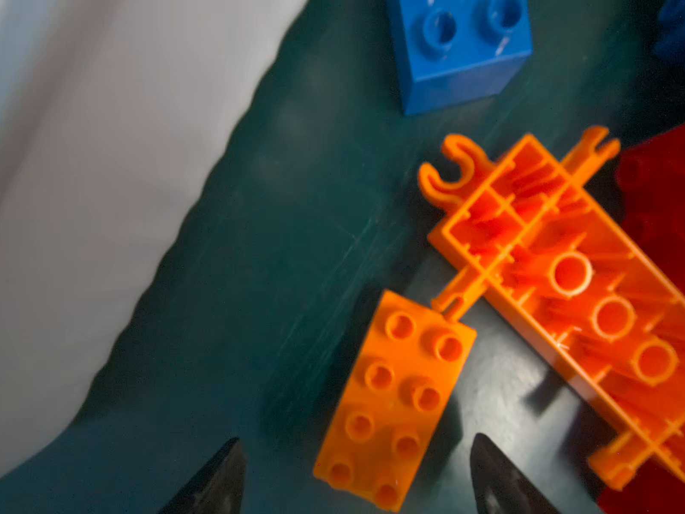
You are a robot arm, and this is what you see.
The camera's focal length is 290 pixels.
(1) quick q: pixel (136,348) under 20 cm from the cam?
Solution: yes
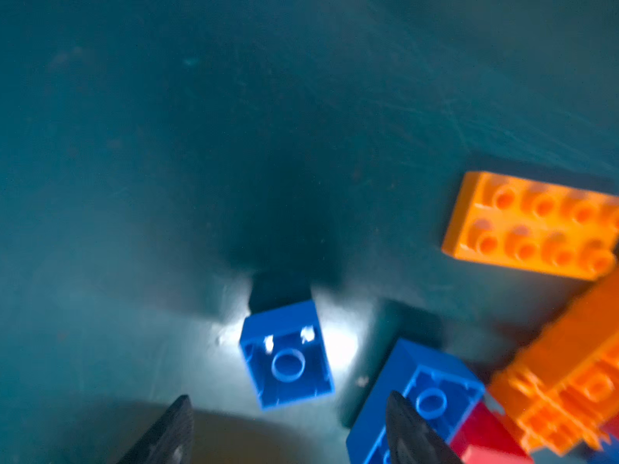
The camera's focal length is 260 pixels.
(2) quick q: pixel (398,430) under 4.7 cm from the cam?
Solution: no
